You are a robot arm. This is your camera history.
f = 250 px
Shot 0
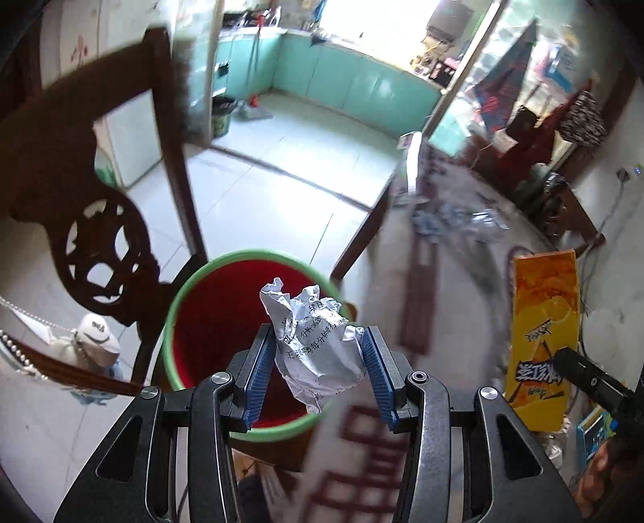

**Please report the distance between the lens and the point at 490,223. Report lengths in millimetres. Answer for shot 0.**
355 millimetres.

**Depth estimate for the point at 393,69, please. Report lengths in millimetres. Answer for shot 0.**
1709 millimetres.

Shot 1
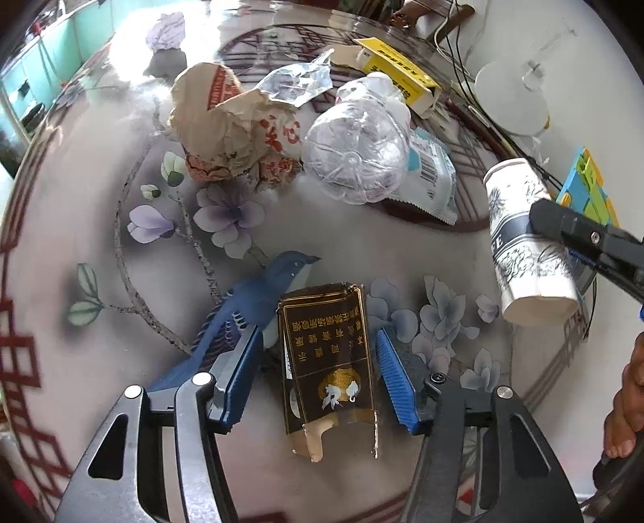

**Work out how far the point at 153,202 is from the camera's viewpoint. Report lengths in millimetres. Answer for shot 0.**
1090 millimetres.

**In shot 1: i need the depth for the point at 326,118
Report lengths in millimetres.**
115 millimetres.

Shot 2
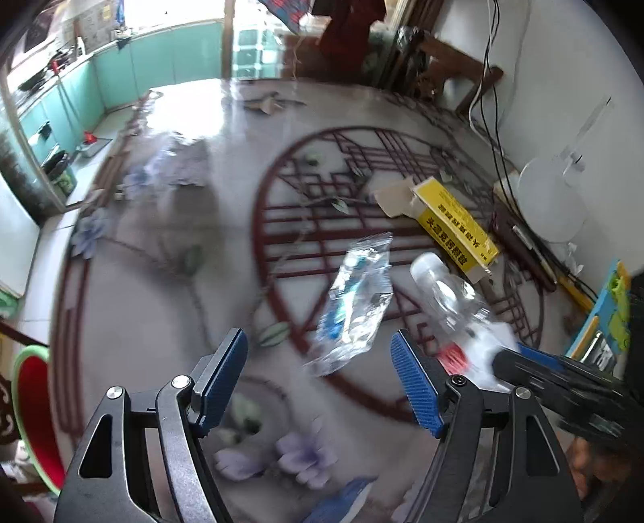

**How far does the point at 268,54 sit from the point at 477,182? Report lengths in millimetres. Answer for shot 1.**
289 millimetres.

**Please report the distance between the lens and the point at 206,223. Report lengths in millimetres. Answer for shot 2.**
217 millimetres.

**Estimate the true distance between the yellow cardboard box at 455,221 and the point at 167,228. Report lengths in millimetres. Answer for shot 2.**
282 millimetres.

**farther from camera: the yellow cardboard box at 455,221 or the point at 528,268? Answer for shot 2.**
The point at 528,268.

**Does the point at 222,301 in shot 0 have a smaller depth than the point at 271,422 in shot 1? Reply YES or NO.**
NO.

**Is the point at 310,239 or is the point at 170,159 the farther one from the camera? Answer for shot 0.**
The point at 310,239.

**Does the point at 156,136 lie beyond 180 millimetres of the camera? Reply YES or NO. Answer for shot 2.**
YES.

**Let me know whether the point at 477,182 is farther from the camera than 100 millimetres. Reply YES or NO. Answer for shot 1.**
YES.

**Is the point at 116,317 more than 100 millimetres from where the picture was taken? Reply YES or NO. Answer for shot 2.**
YES.

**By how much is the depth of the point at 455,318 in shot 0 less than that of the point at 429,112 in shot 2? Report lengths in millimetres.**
194 millimetres.

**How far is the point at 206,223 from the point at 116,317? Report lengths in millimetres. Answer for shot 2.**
123 millimetres.

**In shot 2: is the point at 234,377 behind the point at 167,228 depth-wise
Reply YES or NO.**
NO.

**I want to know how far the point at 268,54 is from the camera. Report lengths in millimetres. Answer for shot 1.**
209 millimetres.

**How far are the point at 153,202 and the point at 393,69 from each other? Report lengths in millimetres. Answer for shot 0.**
2285 millimetres.

